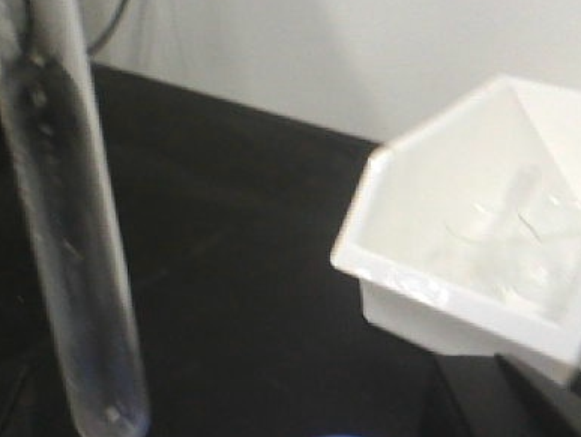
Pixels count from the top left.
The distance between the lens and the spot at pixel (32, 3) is 125 millimetres.
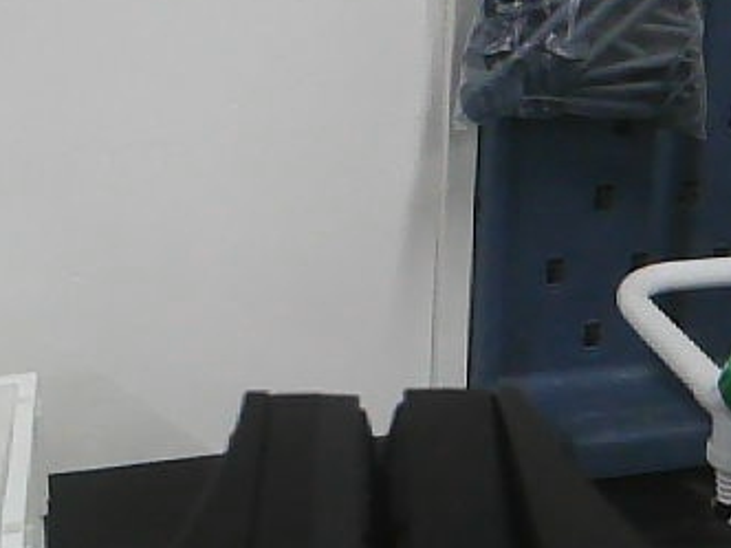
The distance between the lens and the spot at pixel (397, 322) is 849 millimetres.
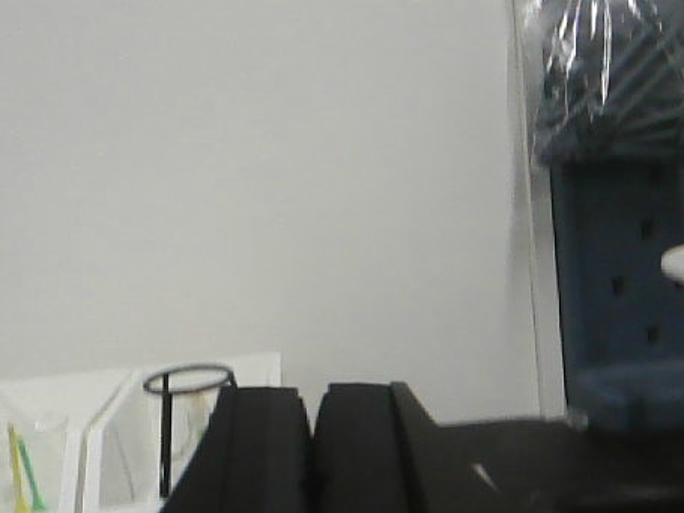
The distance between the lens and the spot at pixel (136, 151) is 819 millimetres.
